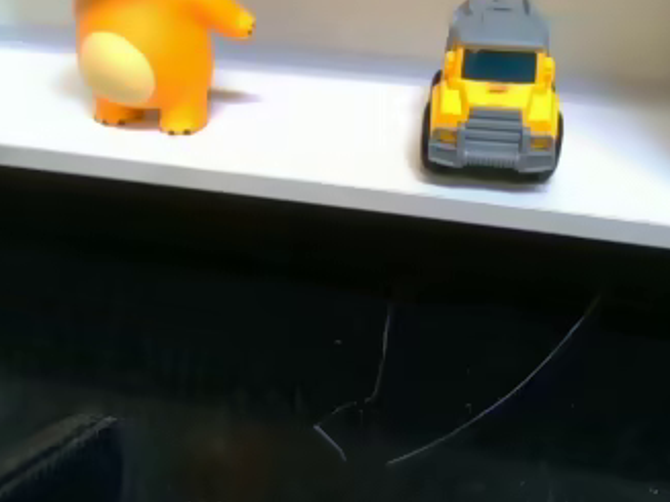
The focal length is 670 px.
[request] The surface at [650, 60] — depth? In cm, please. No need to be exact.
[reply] approx. 42 centimeters
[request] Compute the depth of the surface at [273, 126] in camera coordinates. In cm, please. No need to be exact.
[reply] approx. 37 centimeters
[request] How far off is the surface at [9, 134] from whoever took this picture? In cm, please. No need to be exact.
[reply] approx. 36 centimeters
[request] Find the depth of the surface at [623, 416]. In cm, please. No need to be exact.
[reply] approx. 30 centimeters
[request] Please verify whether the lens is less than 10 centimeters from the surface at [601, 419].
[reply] no
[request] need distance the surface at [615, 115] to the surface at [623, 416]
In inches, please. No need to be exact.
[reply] approx. 7 inches
